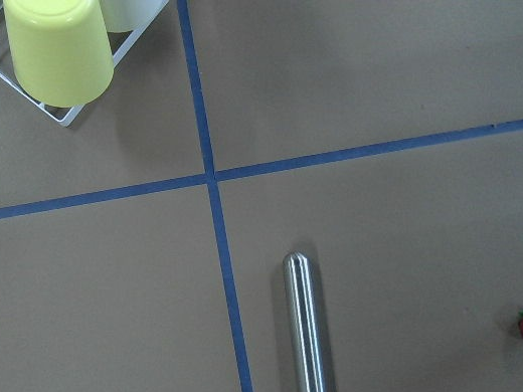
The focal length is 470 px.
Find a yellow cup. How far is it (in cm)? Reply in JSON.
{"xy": [59, 42], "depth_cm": 30.2}
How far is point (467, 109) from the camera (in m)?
0.432
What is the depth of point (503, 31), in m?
0.436
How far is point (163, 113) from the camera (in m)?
0.441
